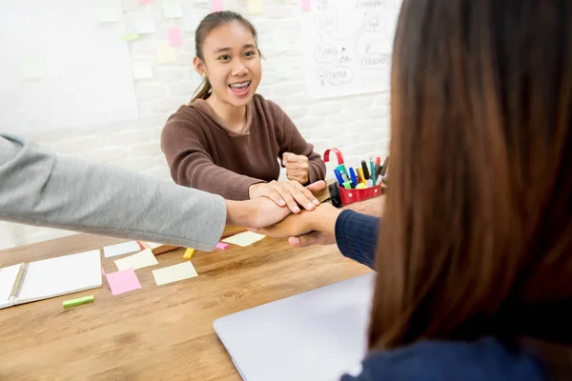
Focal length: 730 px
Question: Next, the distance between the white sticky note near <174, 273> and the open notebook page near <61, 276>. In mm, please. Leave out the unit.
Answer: 240

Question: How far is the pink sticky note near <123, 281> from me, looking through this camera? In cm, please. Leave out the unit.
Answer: 148.5

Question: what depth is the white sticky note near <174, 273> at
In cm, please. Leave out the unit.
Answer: 150.0

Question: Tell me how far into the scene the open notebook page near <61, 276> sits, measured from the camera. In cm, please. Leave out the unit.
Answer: 152.0

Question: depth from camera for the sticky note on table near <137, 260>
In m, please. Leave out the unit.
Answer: 1.570

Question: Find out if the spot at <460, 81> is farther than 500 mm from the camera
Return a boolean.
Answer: true

